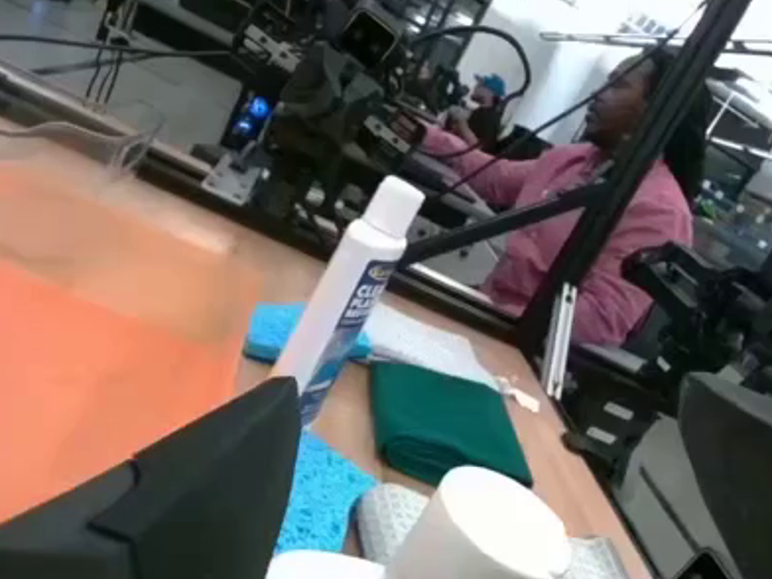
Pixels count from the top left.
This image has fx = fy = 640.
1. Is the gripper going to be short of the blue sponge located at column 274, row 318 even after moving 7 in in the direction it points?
yes
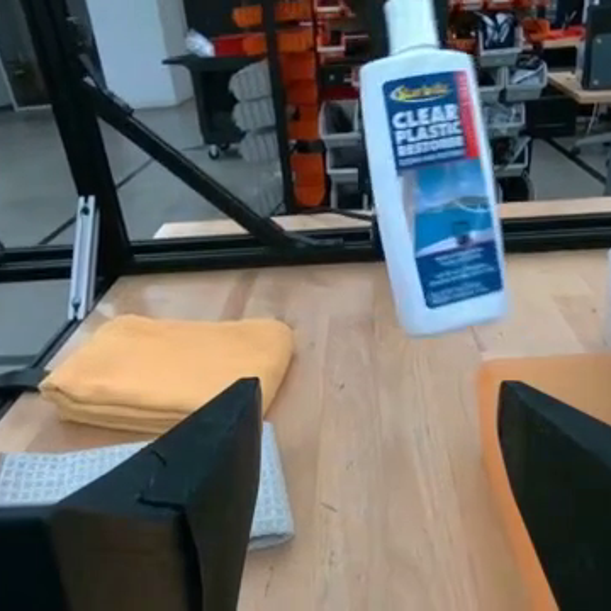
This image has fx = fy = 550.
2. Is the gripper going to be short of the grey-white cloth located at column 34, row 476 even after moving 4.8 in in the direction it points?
yes
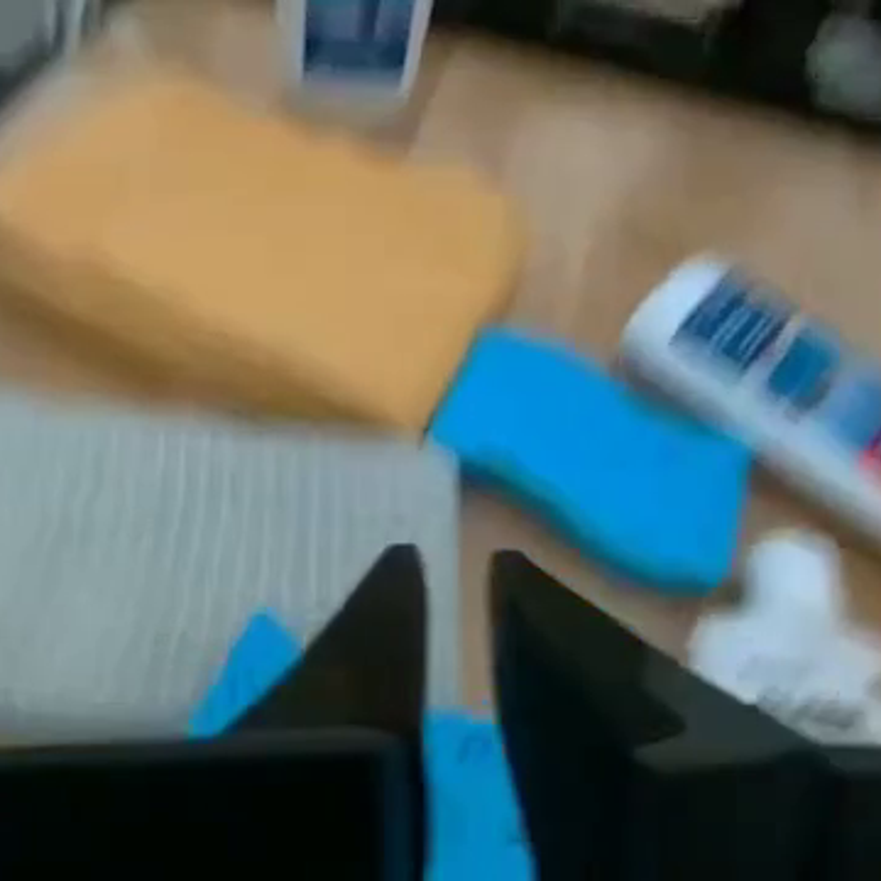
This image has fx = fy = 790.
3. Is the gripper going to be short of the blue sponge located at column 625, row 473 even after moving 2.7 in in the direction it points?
yes
